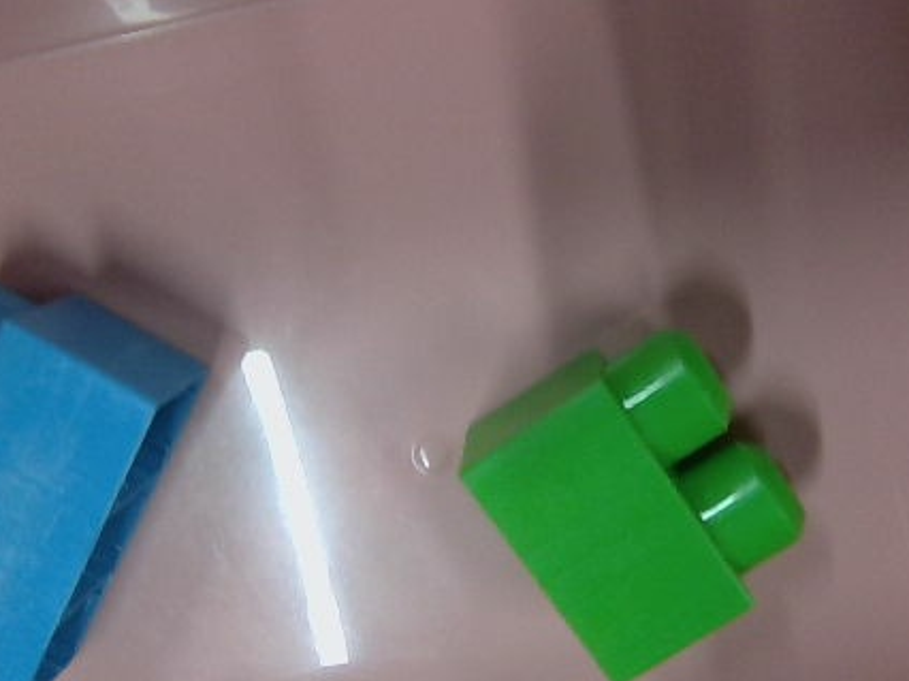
Prompt: Quick one: is the green block under 100 millimetres wide? True or false?
Response: true

Prompt: Give the depth of the green block relative to the camera. (Unit: mm) Roughly is fine. Say it as you would aloud.
Response: two hundred eighteen millimetres

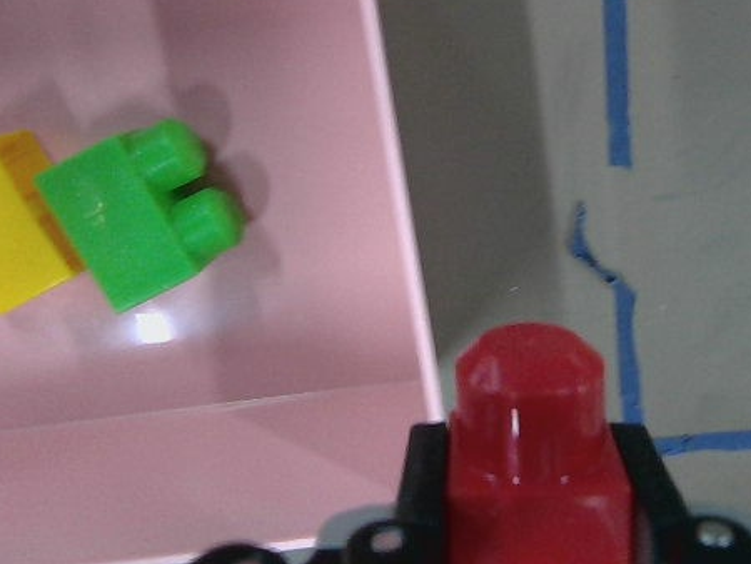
Prompt: Give the depth of the green block relative to the camera. (Unit: mm) Roughly is fine. Say it as you would aloud.
Response: three hundred five millimetres

